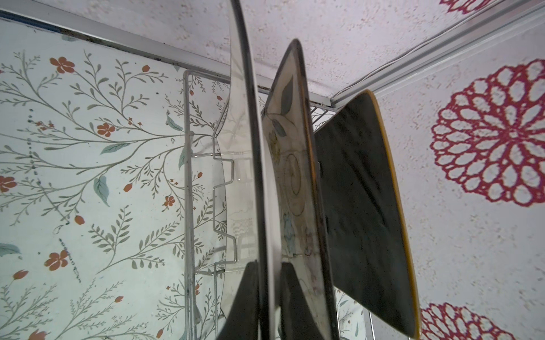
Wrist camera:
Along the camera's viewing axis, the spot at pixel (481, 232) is 13 inches out.
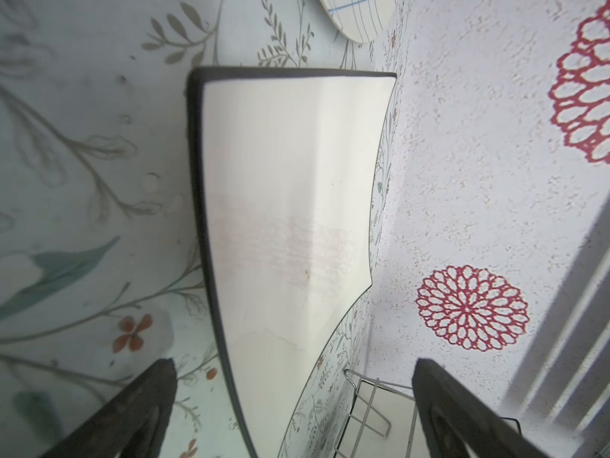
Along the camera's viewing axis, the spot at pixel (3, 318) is 2 inches out.
